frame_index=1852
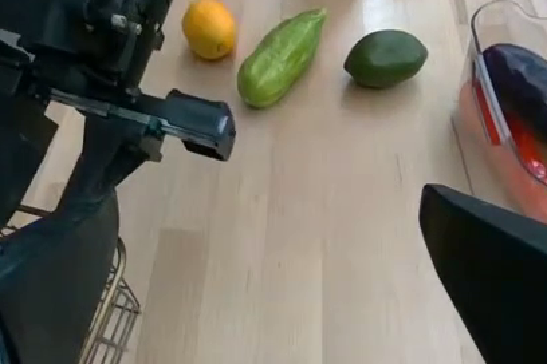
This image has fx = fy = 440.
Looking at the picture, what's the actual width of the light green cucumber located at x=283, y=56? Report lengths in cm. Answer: 5.2 cm
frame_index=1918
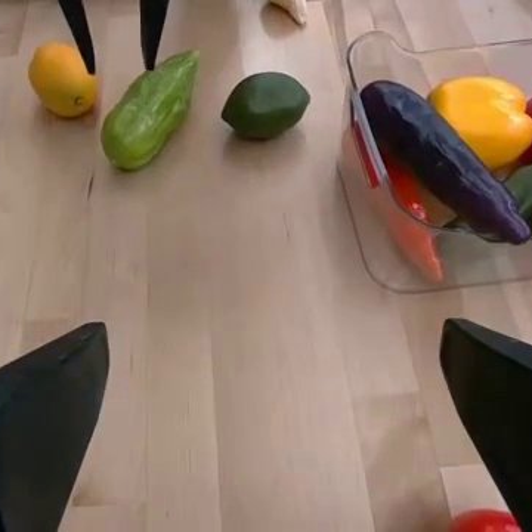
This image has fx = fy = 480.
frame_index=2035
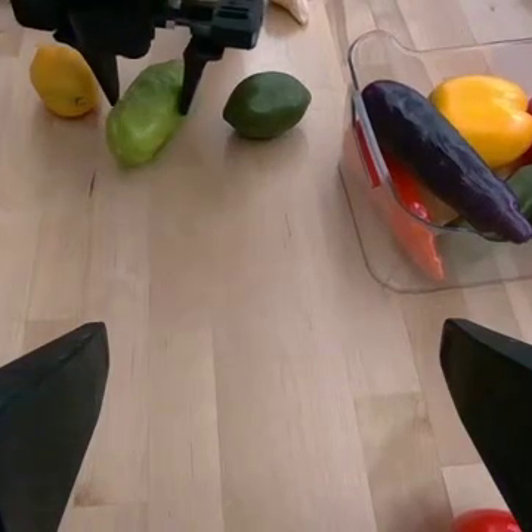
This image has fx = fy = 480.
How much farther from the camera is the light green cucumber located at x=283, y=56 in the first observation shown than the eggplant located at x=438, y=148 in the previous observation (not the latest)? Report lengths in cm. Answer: 11.2 cm
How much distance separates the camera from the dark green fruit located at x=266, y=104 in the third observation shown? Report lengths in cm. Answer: 39.6 cm
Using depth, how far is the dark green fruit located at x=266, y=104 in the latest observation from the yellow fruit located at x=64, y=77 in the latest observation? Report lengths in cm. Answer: 18.1 cm
